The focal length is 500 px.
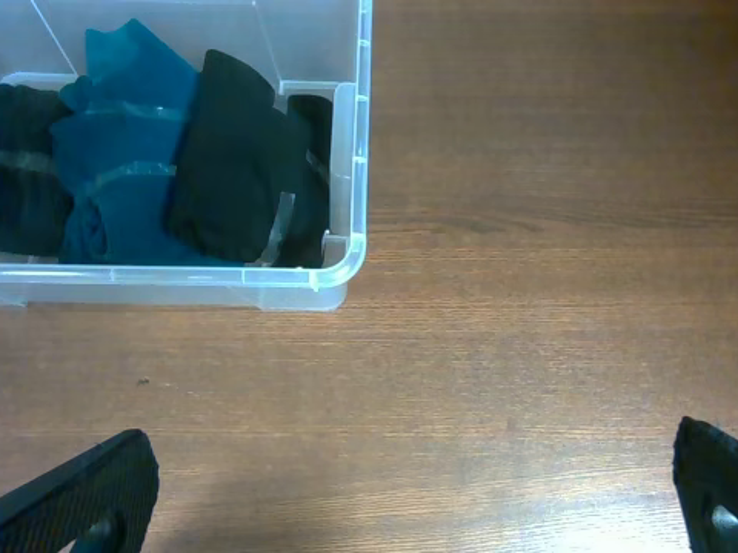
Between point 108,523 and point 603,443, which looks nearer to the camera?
point 108,523

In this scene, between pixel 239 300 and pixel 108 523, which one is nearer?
pixel 108 523

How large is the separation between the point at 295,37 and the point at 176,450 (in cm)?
37.7

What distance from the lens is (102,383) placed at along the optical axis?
16.66 inches

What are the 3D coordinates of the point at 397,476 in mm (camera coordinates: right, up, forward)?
(23, -161, 398)

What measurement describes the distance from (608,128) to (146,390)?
1.667 feet

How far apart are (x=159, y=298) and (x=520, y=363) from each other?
310mm

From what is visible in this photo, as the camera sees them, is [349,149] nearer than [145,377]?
Yes

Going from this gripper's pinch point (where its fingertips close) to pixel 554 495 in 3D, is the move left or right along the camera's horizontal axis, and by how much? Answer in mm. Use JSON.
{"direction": "right", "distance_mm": 145}

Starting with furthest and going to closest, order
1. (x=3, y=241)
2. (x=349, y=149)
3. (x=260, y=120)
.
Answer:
(x=3, y=241) → (x=260, y=120) → (x=349, y=149)

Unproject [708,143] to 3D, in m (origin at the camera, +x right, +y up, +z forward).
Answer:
(0.356, 0.140, 0.502)

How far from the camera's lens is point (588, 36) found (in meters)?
0.550

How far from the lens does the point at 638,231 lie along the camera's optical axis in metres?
0.469

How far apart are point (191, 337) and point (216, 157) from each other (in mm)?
158

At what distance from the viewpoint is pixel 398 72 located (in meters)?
0.530

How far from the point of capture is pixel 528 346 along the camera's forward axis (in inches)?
17.03

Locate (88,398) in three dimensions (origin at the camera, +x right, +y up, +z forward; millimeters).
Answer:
(-230, -101, 419)

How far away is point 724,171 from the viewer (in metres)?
0.491

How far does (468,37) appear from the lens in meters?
0.547

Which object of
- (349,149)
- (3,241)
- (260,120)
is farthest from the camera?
(3,241)

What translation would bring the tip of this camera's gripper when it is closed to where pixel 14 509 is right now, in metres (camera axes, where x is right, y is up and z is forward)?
(-0.049, 0.005, -0.030)

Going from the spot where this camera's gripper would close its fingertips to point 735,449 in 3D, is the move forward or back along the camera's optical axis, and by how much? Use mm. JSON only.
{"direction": "back", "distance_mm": 23}

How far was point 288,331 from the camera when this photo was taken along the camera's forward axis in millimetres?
438

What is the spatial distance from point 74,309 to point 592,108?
21.25 inches

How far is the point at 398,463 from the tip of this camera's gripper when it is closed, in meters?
0.329

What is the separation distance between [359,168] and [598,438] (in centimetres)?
29.6

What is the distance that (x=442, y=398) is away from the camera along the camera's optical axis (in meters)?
0.418
